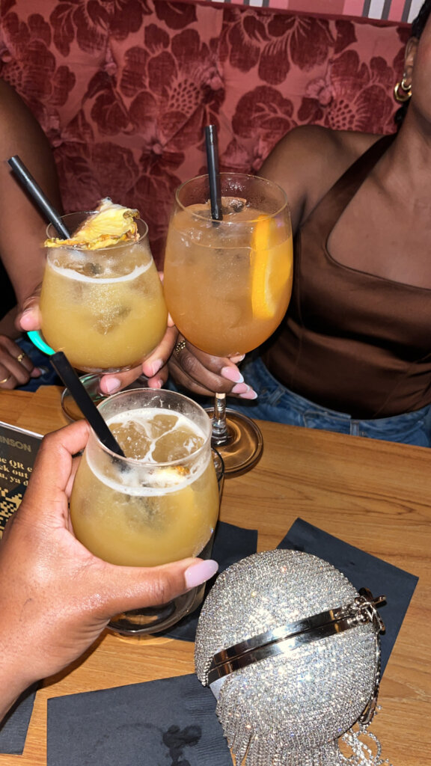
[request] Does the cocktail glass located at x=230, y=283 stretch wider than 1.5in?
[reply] yes
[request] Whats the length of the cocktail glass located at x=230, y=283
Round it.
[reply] 9in
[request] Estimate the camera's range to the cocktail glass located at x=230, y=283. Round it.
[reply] 25in
